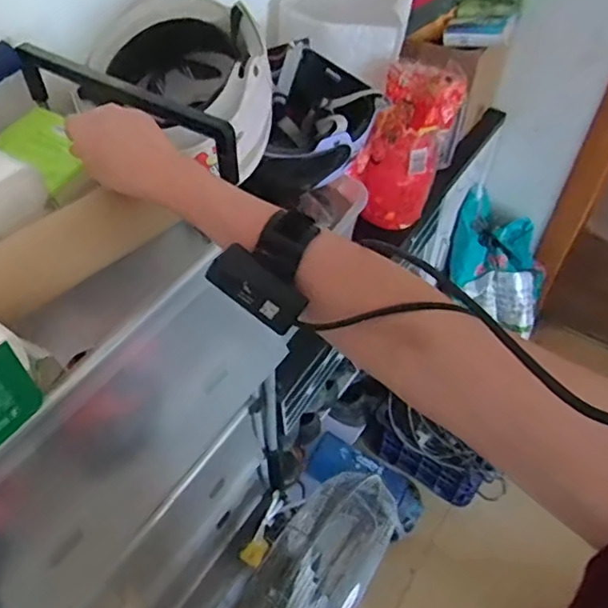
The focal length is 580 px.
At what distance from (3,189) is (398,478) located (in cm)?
123.8

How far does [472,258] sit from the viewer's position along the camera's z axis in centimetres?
147.5

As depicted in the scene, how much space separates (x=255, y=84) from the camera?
1.977 feet

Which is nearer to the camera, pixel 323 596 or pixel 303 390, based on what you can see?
pixel 303 390

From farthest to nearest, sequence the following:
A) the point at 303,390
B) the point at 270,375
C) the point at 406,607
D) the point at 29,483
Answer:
1. the point at 406,607
2. the point at 303,390
3. the point at 270,375
4. the point at 29,483

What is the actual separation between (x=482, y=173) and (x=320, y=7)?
661 millimetres

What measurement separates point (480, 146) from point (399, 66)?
0.535 meters

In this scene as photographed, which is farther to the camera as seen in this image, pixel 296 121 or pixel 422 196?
pixel 422 196

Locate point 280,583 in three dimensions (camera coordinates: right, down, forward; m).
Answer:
(-0.048, 0.568, 1.162)

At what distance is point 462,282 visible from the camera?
148.7 cm

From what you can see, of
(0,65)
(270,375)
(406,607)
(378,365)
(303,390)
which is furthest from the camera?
(406,607)

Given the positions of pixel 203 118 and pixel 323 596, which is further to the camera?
pixel 323 596

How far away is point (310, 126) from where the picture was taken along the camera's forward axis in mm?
876

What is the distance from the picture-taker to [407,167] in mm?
999

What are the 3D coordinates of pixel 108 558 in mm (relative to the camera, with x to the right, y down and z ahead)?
(-224, 292, 648)

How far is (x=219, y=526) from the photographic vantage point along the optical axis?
1.046 metres

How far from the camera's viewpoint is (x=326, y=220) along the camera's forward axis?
0.877 meters

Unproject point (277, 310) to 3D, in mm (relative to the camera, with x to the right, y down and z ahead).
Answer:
(-19, 5, 405)

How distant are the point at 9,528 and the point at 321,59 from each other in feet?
2.517

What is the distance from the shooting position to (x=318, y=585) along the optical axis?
3.848 ft

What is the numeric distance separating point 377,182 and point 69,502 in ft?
2.411

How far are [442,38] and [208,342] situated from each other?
2.771ft

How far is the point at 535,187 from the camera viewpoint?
1495mm
